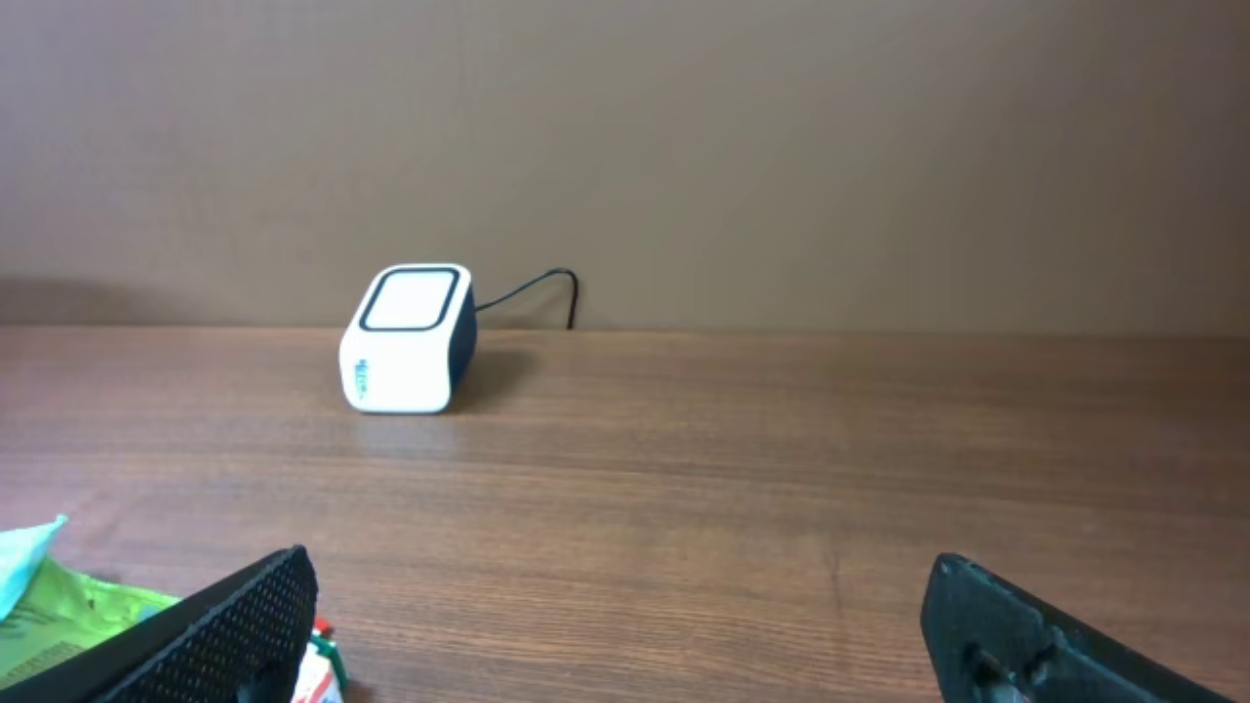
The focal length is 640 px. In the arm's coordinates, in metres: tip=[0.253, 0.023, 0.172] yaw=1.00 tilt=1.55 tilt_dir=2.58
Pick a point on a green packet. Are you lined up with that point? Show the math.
Green packet: at (75, 608)
Going straight down, the gripper lands: below the picture
Error right in the picture ≈ -0.273 m
Error up in the picture ≈ 0.147 m
Picture right, in the arm's axes = (cos(yaw), sin(yaw)) = (cos(1.00), sin(1.00)) = (0.540, 0.841)
Picture up, in the arm's axes = (-sin(yaw), cos(yaw)) = (-0.841, 0.540)
Move = error right × picture right + error up × picture up = -0.273 × (0.540, 0.841) + 0.147 × (-0.841, 0.540) = (-0.271, -0.150) m
Goal = tip + move = (0.253, 0.023) + (-0.271, -0.150) = (-0.018, -0.127) m
Length of the move = √((-0.271)² + (-0.150)²) = 0.310 m
Lined up (within 0.02 m)? 0.310 ≥ 0.02, so no
